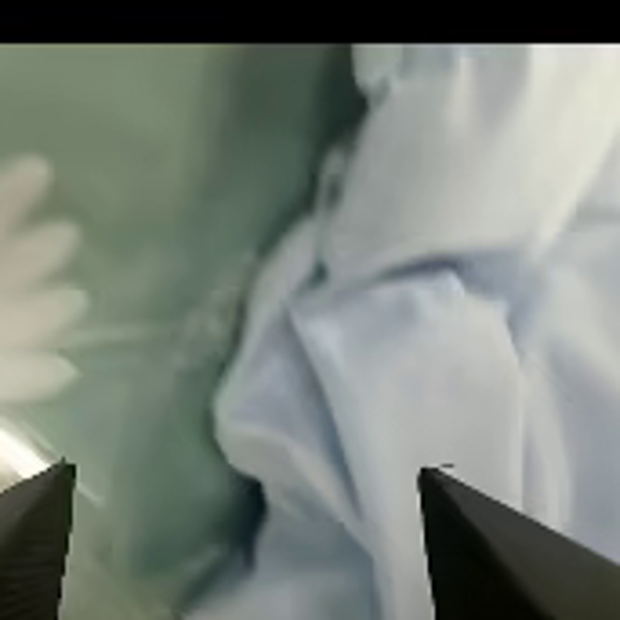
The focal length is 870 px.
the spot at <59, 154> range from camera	8.3 inches
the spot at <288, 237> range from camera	11.2 inches
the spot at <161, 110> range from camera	9.1 inches
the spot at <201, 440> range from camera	11.1 inches
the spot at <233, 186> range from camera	10.2 inches
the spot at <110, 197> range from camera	8.9 inches
